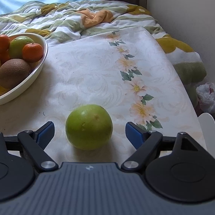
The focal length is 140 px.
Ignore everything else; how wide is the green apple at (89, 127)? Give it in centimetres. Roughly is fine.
5 cm wide.
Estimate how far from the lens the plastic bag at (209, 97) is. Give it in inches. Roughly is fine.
About 19 in.
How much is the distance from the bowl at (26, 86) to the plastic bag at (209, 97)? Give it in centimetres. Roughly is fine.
The distance is about 70 cm.
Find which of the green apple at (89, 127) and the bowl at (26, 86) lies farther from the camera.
My answer is the bowl.
